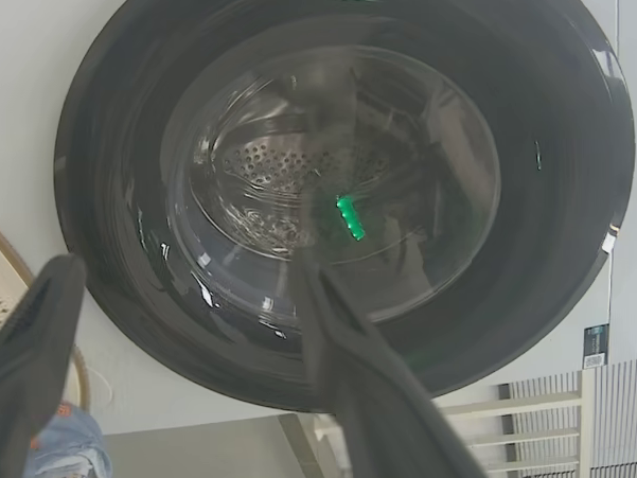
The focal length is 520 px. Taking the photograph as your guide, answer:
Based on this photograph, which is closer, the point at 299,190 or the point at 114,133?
the point at 114,133

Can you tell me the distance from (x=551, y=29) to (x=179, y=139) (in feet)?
0.926

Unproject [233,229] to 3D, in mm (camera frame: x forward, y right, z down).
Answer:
(543, -87, -9)

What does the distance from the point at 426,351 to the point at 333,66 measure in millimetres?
289

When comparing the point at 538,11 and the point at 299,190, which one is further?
the point at 299,190

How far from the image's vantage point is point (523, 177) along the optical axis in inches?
18.21

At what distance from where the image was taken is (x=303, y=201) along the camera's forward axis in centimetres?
53.4

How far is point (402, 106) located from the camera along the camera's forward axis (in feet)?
1.508

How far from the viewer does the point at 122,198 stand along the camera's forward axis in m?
0.442

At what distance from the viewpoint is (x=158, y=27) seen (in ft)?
1.135

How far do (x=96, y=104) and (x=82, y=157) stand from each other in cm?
5.2

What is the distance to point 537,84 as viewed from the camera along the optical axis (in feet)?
1.322

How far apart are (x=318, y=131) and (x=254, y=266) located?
0.161 m

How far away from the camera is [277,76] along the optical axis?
42.7cm

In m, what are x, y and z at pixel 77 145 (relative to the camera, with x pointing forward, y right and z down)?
(0.398, -0.194, -0.074)

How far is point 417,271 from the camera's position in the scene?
0.545 m

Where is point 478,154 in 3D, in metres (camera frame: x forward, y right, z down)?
(0.471, 0.129, -0.072)

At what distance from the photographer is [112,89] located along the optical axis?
1.225 feet

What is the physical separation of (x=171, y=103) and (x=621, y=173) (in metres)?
0.344

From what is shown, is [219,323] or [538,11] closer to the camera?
[538,11]

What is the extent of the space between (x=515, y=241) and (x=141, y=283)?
33.2cm
